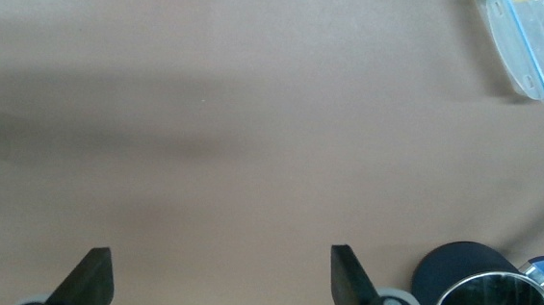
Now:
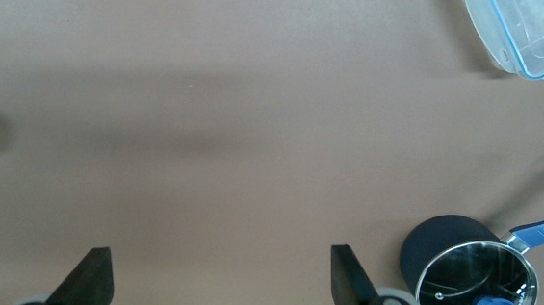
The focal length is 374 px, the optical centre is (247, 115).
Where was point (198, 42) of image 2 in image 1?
[213, 57]
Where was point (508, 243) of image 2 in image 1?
[527, 275]
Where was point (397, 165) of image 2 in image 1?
[412, 188]
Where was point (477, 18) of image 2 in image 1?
[501, 43]
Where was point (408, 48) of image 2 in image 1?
[428, 70]
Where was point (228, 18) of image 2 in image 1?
[245, 33]
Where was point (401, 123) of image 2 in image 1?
[418, 146]
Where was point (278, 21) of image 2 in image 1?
[296, 38]
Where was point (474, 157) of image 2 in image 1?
[491, 183]
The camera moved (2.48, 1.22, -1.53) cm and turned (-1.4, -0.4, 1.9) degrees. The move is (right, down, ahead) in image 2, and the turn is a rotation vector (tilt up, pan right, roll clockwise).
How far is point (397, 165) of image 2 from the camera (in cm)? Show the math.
In image 1: (412, 188)
Lens distortion: small
With the camera's turn undone = (412, 188) rotated by (1.4, 0.4, -1.9) degrees = (417, 173)
Disparity in x = 417 - 397 = 20 px
Pixels from centre = 417 - 247 = 170 px
Depth = (focal length * move right - pixels from centre * move ahead) / disparity = (374 * 2.48 - 170 * (-1.53)) / 20 = (927.52 - (-260.1)) / 20 = 1187.62 / 20 = 59.4 cm
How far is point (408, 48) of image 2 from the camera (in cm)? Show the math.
In image 1: (428, 70)
Lens distortion: small
With the camera's turn undone = (428, 70) rotated by (1.4, 0.4, -1.9) degrees = (430, 54)
Disparity in x = 430 - 408 = 22 px
Pixels from centre = 430 - 247 = 183 px
Depth = (focal length * move right - pixels from centre * move ahead) / disparity = (374 * 2.48 - 183 * (-1.53)) / 22 = (927.52 - (-279.99)) / 22 = 1207.51 / 22 = 54.9 cm
